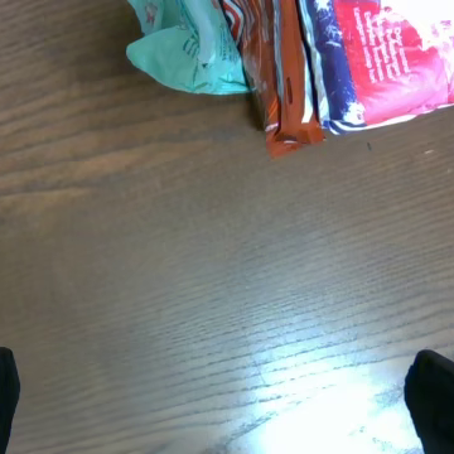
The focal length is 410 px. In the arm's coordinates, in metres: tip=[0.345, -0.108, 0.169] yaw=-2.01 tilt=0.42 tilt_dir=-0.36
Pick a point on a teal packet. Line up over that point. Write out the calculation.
Teal packet: at (184, 52)
Spot straight below the gripper: (215, 268)
Offset right in the image ≈ -0.018 m
Offset up in the image ≈ 0.125 m
Image right, in the arm's axes = (cos(yaw), sin(yaw)) = (cos(-2.01), sin(-2.01)) = (-0.425, -0.905)
Image up, in the arm's axes = (-sin(yaw), cos(yaw)) = (0.905, -0.425)
Move = offset right × image right + offset up × image up = -0.018 × (-0.425, -0.905) + 0.125 × (0.905, -0.425) = (0.121, -0.037) m
New position = tip + move = (0.345, -0.108) + (0.121, -0.037) = (0.466, -0.145) m
Length of the move = √(0.121² + (-0.037)²) = 0.127 m
Lined up already (within 0.02 m)? 0.127 ≥ 0.02, so no
